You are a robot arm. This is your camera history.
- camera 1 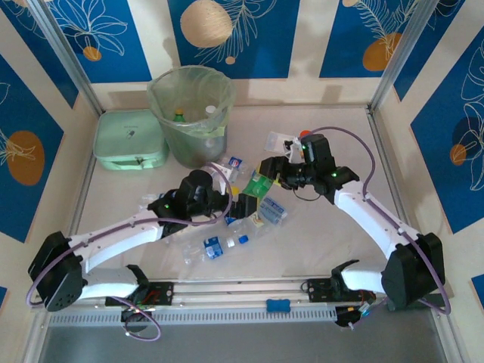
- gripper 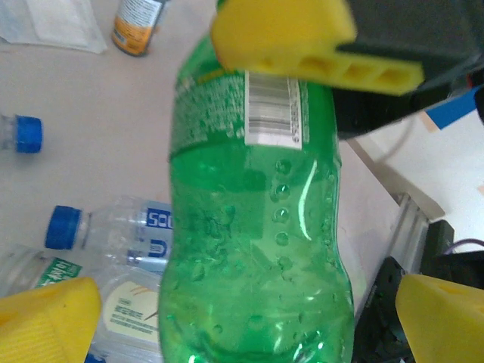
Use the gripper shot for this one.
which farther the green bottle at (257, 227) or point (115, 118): point (115, 118)
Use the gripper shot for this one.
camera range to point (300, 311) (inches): 3.0
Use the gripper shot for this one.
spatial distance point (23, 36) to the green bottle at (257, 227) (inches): 14.6
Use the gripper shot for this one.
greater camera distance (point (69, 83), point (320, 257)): point (69, 83)
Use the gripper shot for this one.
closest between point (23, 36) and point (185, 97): point (185, 97)
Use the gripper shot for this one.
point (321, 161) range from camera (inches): 3.4
